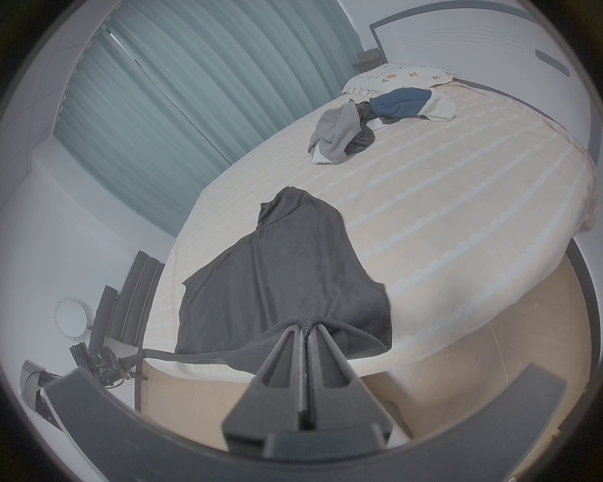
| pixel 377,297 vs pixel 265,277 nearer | pixel 377,297 |
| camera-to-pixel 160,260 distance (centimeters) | 190 |
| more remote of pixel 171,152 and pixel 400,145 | pixel 171,152 |
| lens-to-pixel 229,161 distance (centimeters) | 153 |
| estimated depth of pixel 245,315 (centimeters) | 32 |
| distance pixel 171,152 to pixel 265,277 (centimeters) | 194 |
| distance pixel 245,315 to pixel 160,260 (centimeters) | 250 |
